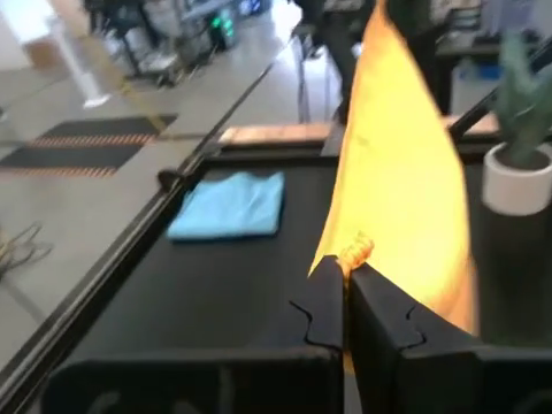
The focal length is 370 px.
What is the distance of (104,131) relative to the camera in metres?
3.67

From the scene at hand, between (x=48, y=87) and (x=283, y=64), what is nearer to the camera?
(x=283, y=64)

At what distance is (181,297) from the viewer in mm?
568

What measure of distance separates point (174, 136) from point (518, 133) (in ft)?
9.98

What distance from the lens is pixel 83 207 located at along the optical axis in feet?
8.65

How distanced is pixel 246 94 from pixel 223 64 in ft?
3.91

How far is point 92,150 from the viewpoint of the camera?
337.4 cm

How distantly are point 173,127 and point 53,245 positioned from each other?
4.841ft

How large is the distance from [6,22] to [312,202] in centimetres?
579.6

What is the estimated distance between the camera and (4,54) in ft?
16.63

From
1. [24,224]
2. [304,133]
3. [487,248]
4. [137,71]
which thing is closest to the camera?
[487,248]

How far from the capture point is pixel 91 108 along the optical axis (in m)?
4.28

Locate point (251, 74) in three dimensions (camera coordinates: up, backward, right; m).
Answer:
(1.452, -4.116, -0.259)

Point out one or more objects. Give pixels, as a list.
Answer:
- orange towel (352, 248)

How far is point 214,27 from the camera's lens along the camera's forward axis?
15.376 feet

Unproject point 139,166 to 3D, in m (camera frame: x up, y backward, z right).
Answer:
(0.311, -2.944, -1.031)

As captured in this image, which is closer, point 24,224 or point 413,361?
point 413,361

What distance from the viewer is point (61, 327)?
55.1 cm
